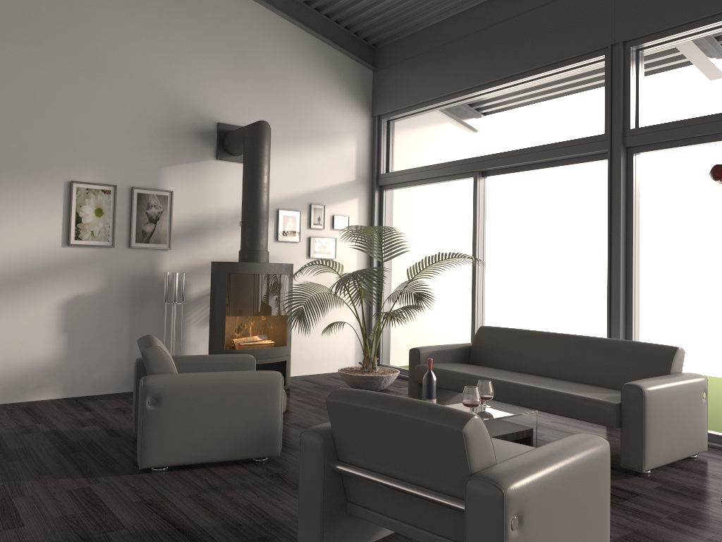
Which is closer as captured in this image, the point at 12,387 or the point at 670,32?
the point at 670,32

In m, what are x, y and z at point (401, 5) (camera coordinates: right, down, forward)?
(0.43, -2.56, 6.65)

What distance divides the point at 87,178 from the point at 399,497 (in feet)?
14.9

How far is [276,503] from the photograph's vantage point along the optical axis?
313 cm

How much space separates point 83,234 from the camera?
5.63 meters

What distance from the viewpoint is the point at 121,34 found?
5878 mm

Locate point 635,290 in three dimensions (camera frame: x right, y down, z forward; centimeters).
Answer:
(219, 35, 499)

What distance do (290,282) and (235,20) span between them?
2.84 meters

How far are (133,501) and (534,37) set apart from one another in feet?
16.2

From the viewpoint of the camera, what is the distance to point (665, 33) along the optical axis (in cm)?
479

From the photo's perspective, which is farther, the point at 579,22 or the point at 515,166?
the point at 515,166

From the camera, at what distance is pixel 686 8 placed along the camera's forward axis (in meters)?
4.63

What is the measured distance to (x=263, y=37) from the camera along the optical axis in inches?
267

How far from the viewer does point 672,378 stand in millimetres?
3946

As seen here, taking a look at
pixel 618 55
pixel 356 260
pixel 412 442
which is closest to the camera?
pixel 412 442

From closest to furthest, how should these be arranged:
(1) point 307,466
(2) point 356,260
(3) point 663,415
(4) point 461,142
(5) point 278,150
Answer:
(1) point 307,466, (3) point 663,415, (5) point 278,150, (2) point 356,260, (4) point 461,142

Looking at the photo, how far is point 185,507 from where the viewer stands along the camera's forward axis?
305 cm

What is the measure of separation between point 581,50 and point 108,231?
4500 mm

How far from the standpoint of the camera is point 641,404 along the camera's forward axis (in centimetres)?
368

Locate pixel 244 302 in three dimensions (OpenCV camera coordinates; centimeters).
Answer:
(-108, 52, 581)

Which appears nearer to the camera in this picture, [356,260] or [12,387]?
[12,387]

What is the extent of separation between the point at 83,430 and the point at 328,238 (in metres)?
3.51

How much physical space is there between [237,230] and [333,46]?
98.0 inches
